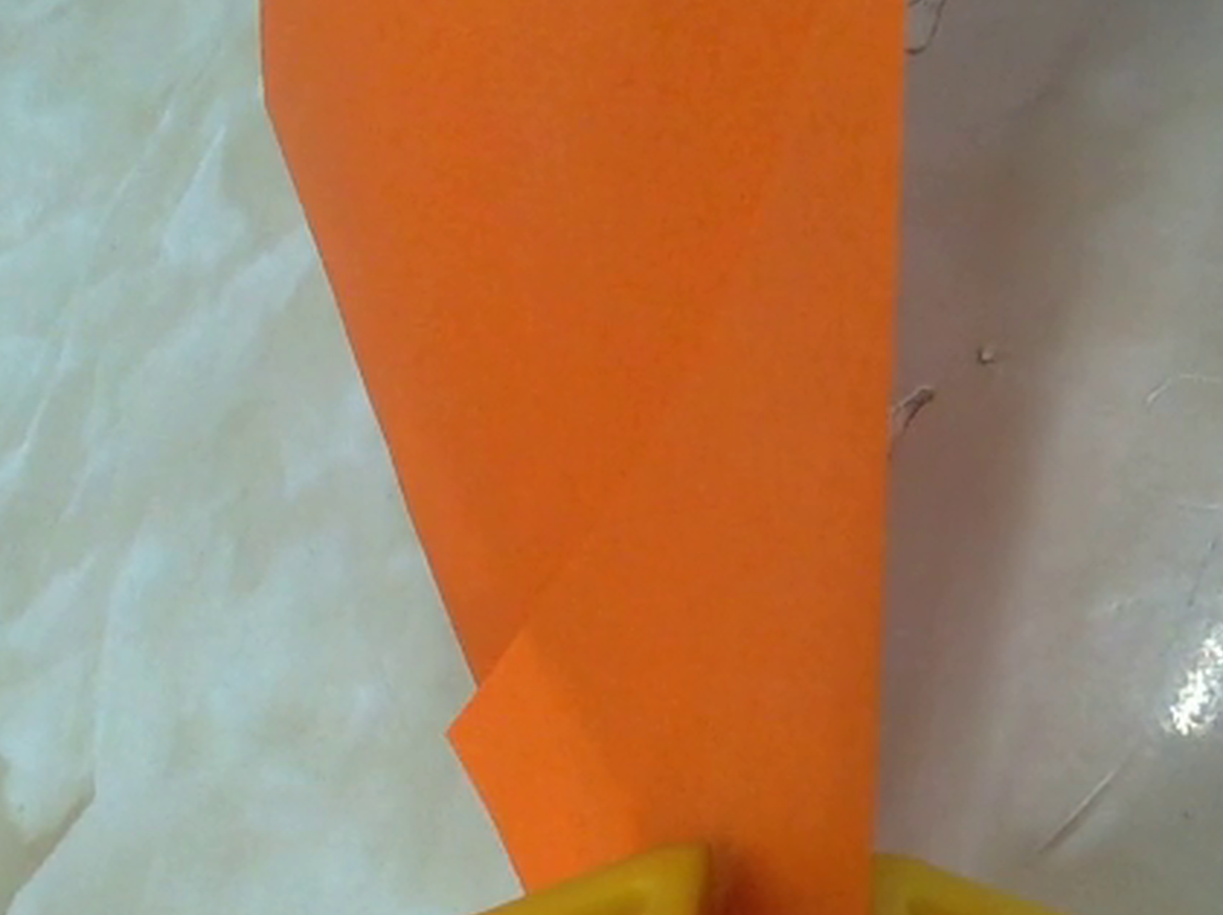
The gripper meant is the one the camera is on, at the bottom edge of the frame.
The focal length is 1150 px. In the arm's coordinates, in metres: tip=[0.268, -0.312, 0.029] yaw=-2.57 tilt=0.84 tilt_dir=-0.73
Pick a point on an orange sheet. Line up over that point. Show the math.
Orange sheet: at (591, 149)
Where the gripper would land: (777, 908)
Offset right in the image ≈ -0.015 m
Offset up in the image ≈ 0.068 m
Image right, in the arm's axes = (cos(yaw), sin(yaw)) = (cos(-2.57), sin(-2.57)) = (-0.841, -0.541)
Image up, in the arm's axes = (-sin(yaw), cos(yaw)) = (0.541, -0.841)
Move = offset right × image right + offset up × image up = -0.015 × (-0.841, -0.541) + 0.068 × (0.541, -0.841) = (0.049, -0.049) m
New position = tip + move = (0.268, -0.312) + (0.049, -0.049) = (0.317, -0.361) m
Length of the move = √(0.049² + (-0.049)²) = 0.069 m
Lined up already (within 0.02 m)? 0.069 ≥ 0.02, so no
